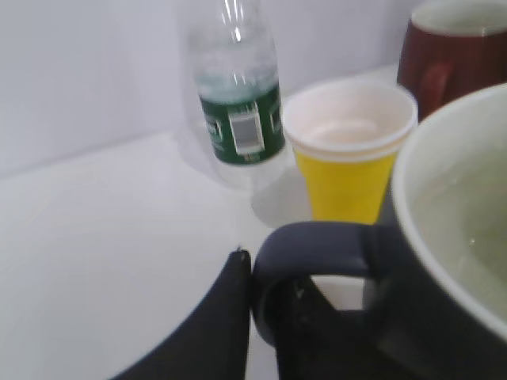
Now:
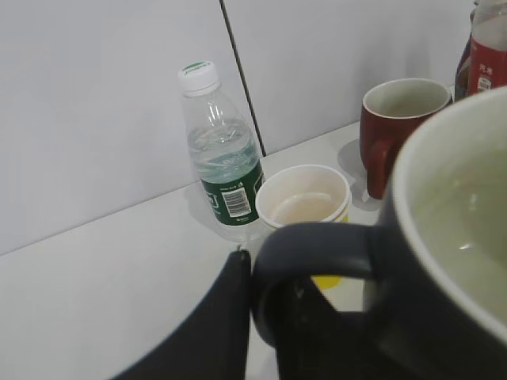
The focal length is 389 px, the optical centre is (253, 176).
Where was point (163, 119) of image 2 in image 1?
[151, 36]
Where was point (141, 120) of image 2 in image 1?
[122, 34]
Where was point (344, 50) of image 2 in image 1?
out of view
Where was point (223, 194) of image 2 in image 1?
[230, 121]
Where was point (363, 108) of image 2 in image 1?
[410, 25]
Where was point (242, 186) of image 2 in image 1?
[256, 111]
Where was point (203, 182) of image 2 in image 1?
[205, 104]
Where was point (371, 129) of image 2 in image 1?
[422, 51]
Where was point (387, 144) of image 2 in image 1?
[446, 68]
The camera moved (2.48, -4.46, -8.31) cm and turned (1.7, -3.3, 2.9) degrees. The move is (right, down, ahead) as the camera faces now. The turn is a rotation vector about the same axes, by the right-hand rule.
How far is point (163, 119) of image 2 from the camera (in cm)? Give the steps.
In image 1: (151, 36)
Lens distortion: small
Corrected for the turn = (151, 36) rotated by (-1.7, 3.3, -2.9) degrees = (169, 55)
Parallax in y = 55 - 119 = -64 px
Pixels from centre = 55 - 176 = -121 px
Depth = (focal length · move down - pixels from centre · move ahead) / parallax = (389 · (-4.46) - (-121) · (-8.31)) / (-64) = (-1734.94 - 1005.51) / (-64) = -2740.45 / (-64) = 42.8 cm
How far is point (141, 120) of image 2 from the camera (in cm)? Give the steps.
In image 1: (122, 34)
Lens distortion: small
Corrected for the turn = (122, 34) rotated by (-1.7, 3.3, -2.9) degrees = (141, 55)
Parallax in y = 55 - 120 = -65 px
Pixels from centre = 55 - 176 = -121 px
Depth = (focal length · move down - pixels from centre · move ahead) / parallax = (389 · (-4.46) - (-121) · (-8.31)) / (-65) = (-1734.94 - 1005.51) / (-65) = -2740.45 / (-65) = 42.2 cm
